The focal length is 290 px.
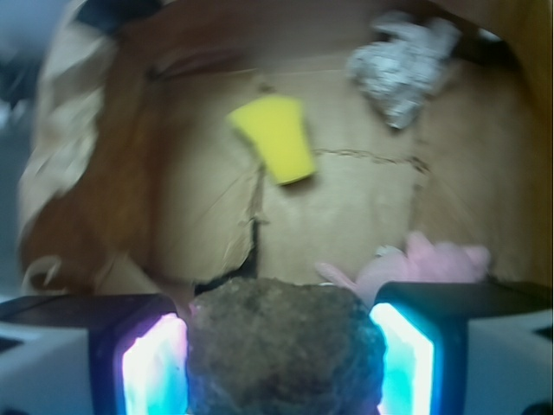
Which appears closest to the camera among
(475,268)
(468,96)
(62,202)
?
(62,202)

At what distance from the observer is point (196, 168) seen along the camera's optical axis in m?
0.210

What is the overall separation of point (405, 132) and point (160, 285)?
0.200 metres

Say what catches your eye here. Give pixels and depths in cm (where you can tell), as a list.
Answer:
- rock [286,346]
- pink soft toy [424,264]: 14.8 cm

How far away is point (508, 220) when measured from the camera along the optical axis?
17.0 cm

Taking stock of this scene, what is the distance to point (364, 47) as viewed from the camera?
192 millimetres

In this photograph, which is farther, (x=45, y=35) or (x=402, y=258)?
(x=45, y=35)

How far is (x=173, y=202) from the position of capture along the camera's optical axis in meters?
0.211

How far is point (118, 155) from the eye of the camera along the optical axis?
0.651 ft

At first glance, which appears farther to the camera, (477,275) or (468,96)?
(468,96)

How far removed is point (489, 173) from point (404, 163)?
0.056m

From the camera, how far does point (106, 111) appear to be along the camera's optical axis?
181 millimetres

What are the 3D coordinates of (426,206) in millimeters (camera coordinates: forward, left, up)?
(182, -106, 4)

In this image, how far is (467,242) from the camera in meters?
0.176

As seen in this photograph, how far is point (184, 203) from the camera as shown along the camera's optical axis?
209 mm

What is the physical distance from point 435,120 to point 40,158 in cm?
22.2

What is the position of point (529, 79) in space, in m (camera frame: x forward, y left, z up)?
(0.142, -0.150, 0.075)

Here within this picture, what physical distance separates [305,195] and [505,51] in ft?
0.521
